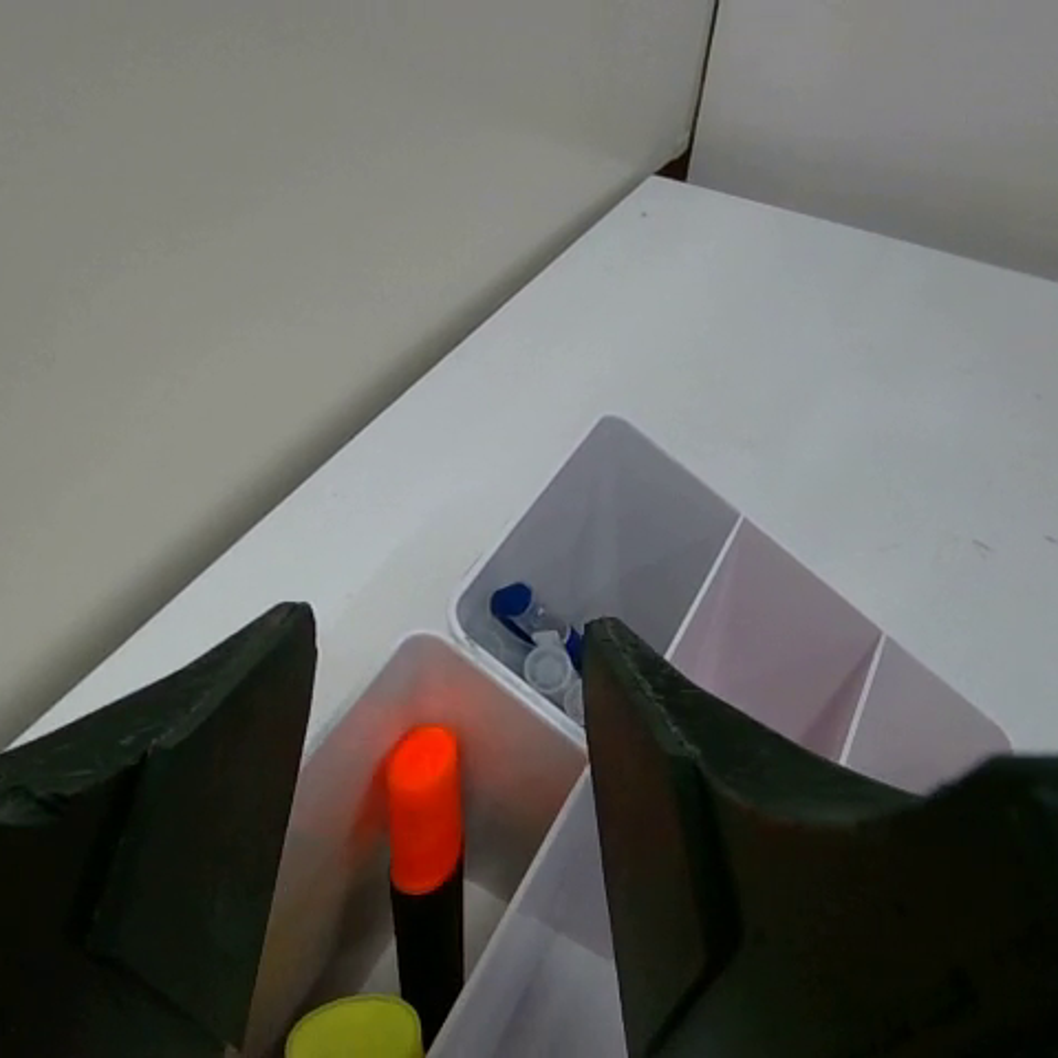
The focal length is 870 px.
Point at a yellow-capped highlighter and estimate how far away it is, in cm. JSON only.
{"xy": [358, 1028], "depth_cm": 16.7}
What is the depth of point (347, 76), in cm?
34.2
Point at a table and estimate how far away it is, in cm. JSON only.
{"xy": [876, 331], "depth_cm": 53.5}
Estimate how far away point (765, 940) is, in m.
0.057
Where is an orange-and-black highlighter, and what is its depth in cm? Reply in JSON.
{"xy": [419, 849], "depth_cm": 20.4}
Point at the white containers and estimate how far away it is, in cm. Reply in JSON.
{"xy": [622, 519], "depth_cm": 27.4}
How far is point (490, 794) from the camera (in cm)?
23.2
